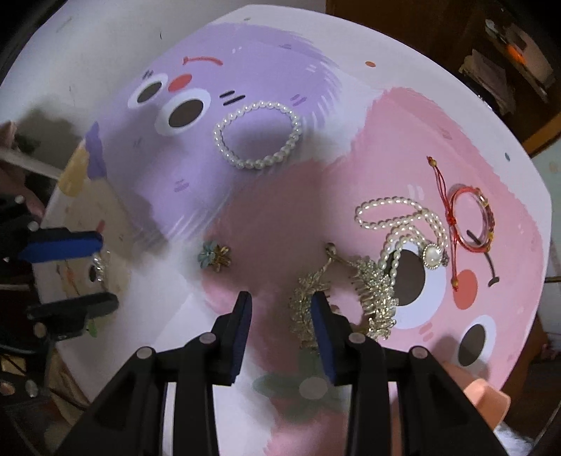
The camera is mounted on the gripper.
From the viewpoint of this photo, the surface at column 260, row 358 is 132 millimeters away.
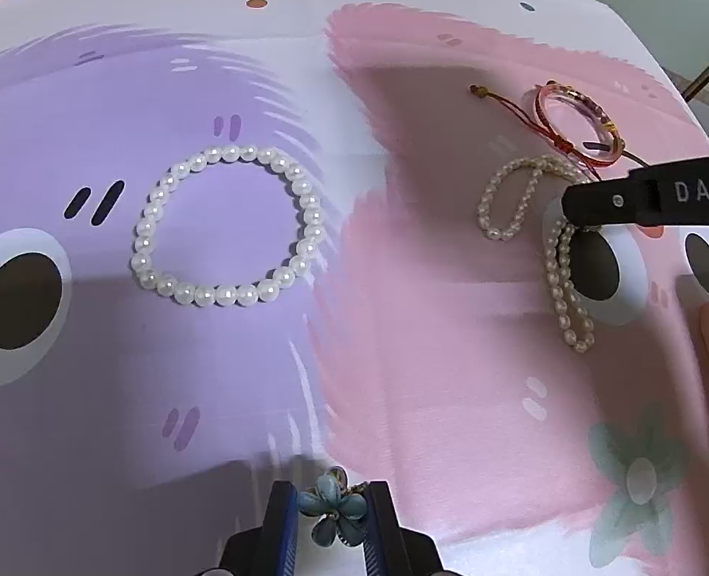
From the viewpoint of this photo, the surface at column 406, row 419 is 150 millimeters away.
